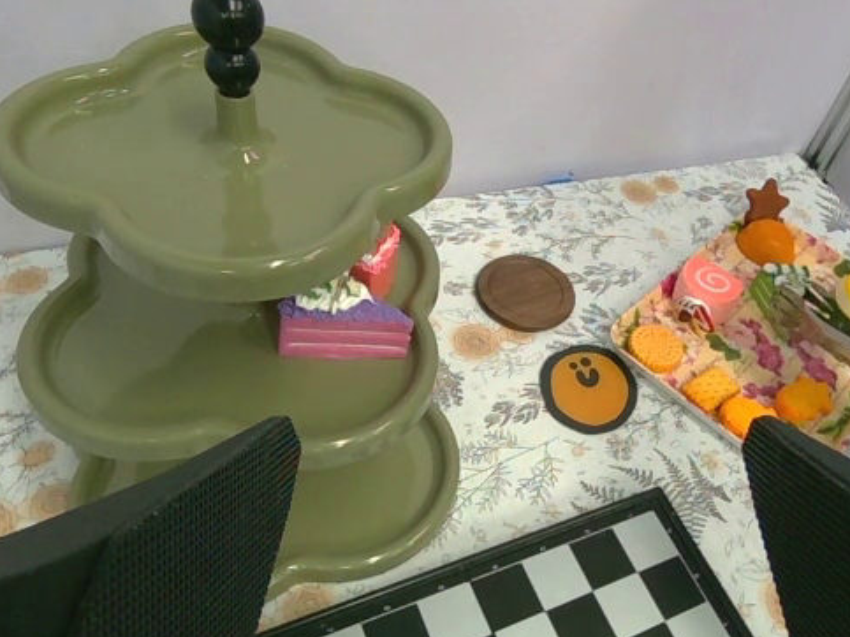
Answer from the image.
Q: What's the actual width across the brown disc at (525, 291)? [centimeters]
A: ~9.2 cm
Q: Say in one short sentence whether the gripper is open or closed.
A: The gripper is open.
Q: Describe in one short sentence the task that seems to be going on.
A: The robot seems to be arranging toy desserts on a tiered stand.
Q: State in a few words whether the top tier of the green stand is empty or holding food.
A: Empty
